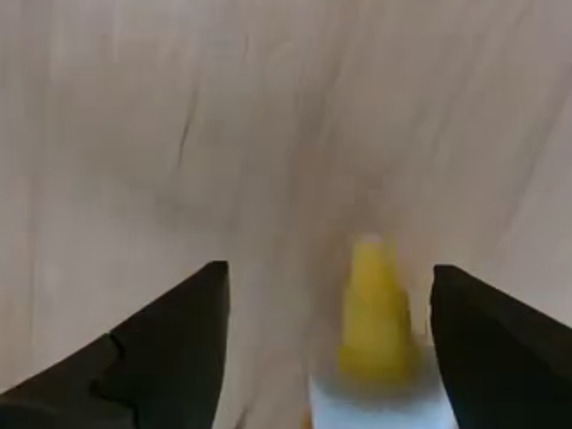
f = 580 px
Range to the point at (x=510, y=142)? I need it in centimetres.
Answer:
10.9 centimetres
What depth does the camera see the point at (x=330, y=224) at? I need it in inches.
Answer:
4.6 inches
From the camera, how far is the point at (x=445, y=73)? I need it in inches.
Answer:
4.1 inches
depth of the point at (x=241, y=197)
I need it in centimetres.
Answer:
11.4 centimetres
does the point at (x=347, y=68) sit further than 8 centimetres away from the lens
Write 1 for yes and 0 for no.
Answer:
1
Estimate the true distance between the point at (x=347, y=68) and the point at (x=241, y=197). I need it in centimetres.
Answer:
3.3 centimetres
